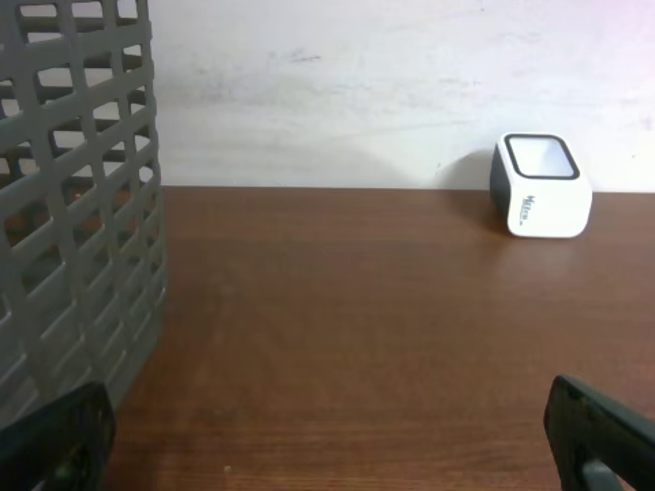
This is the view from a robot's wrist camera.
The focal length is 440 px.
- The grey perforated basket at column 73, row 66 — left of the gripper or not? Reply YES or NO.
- YES
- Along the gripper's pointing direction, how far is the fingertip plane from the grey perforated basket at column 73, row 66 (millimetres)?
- Roughly 133 mm.
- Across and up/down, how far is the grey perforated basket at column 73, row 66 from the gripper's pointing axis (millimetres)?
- Left: 112 mm; up: 59 mm.
